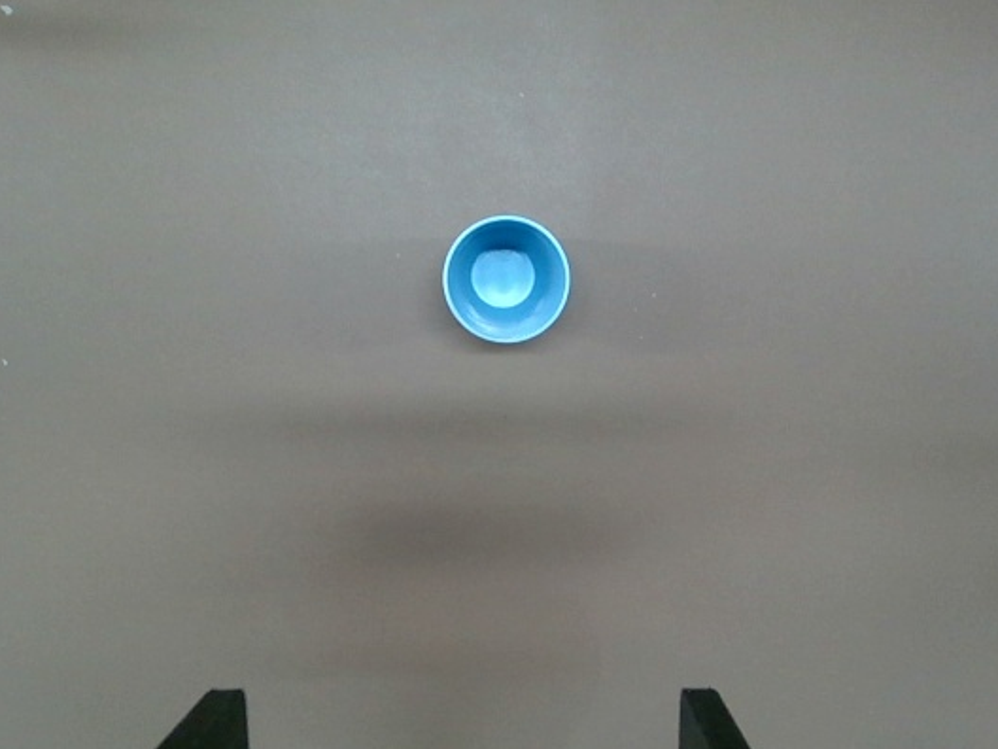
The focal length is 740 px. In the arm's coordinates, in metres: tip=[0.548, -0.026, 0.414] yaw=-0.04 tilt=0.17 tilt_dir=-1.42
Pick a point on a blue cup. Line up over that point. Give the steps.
Blue cup: pixel (503, 267)
Spot straight below the gripper: (480, 370)
Error right in the picture: about 0.020 m
Error up in the picture: about 0.079 m
Picture right, in the arm's axes = (cos(yaw), sin(yaw)) = (cos(-0.04), sin(-0.04)) = (0.999, -0.040)
Picture up, in the arm's axes = (-sin(yaw), cos(yaw)) = (0.040, 0.999)
Move = error right * picture right + error up * picture up = 0.020 * (0.999, -0.040) + 0.079 * (0.040, 0.999) = (0.023, 0.078) m
Target = tip + move = (0.548, -0.026) + (0.023, 0.078) = (0.571, 0.052) m
Length of the move = sqrt(0.023^2 + 0.078^2) = 0.081 m
Already lined up (within 0.02 m)? 0.081 >= 0.02, so no
